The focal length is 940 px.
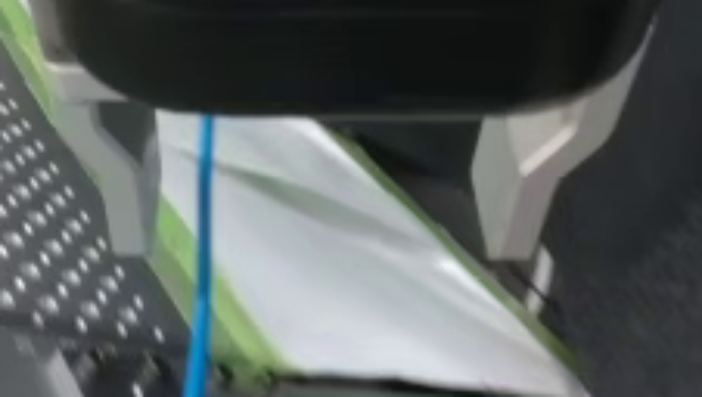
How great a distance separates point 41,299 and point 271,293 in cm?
16.3

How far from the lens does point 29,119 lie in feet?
1.615

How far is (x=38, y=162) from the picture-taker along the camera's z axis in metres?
0.453

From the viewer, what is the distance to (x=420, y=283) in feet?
2.265

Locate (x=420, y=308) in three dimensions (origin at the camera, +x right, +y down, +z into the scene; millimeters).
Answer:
(46, 74, 643)

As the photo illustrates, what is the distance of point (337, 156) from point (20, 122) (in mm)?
425

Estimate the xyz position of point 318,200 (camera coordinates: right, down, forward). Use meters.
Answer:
(-0.025, 0.001, 0.713)

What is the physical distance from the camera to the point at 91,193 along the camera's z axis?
1.513 ft

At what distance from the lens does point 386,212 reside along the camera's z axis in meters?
0.807

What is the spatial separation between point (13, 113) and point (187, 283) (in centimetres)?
13.8

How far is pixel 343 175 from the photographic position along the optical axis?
824 millimetres

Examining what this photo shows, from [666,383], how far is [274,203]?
0.896 feet

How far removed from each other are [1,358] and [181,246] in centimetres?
17.3

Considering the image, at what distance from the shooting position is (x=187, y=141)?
62.7cm

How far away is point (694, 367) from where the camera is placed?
0.601m

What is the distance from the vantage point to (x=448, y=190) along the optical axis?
3.433ft

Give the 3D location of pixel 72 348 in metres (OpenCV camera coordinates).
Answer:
(-0.101, 0.055, 0.337)

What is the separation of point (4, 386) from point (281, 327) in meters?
0.188
